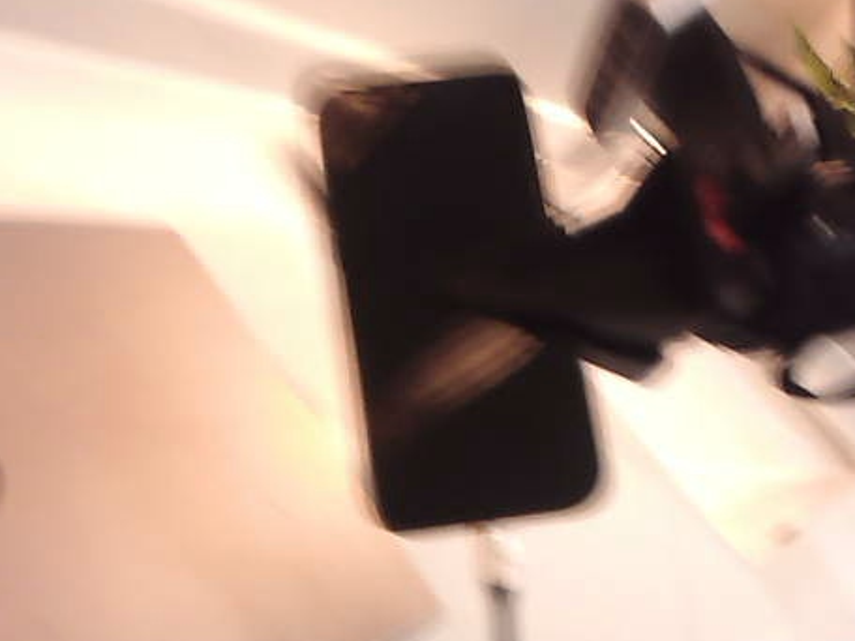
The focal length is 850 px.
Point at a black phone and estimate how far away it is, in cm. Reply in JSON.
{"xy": [477, 422], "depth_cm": 27.7}
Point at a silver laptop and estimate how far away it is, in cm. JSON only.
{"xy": [94, 540], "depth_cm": 27.8}
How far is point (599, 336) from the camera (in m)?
0.284
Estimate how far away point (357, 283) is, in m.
0.275
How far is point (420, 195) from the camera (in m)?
0.281
